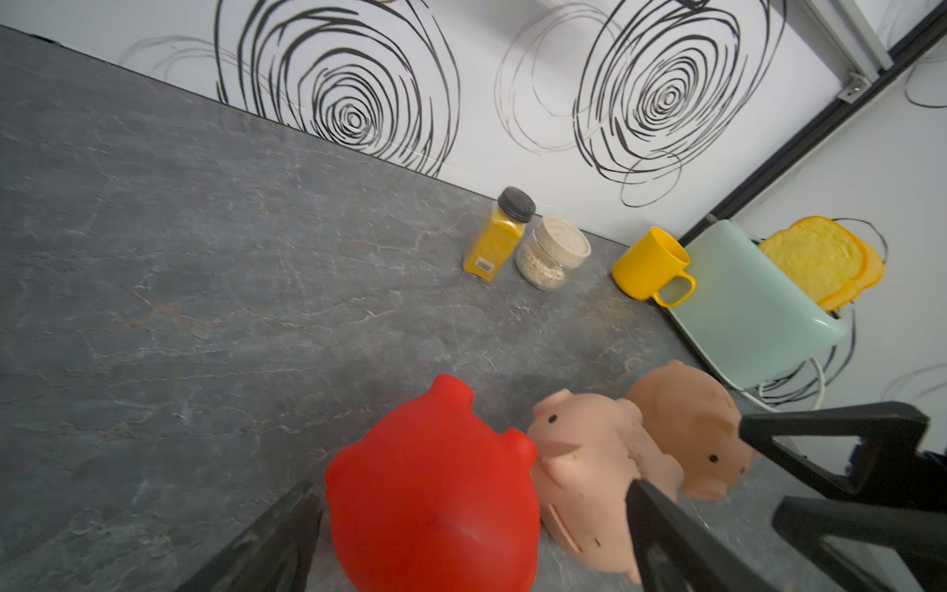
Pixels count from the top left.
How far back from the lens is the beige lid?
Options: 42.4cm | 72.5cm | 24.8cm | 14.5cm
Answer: 42.4cm
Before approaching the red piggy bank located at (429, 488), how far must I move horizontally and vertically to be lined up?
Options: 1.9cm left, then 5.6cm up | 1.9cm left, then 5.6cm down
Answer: 1.9cm left, then 5.6cm down
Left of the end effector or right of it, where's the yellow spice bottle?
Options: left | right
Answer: right
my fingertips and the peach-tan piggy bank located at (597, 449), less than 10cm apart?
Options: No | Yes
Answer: No
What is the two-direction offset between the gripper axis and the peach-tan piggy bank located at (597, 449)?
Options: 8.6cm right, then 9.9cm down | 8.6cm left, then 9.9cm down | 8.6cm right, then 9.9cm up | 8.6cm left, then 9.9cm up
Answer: 8.6cm right, then 9.9cm down
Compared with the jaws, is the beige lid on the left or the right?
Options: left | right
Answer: right
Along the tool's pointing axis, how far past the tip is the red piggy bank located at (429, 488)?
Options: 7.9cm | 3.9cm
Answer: 3.9cm
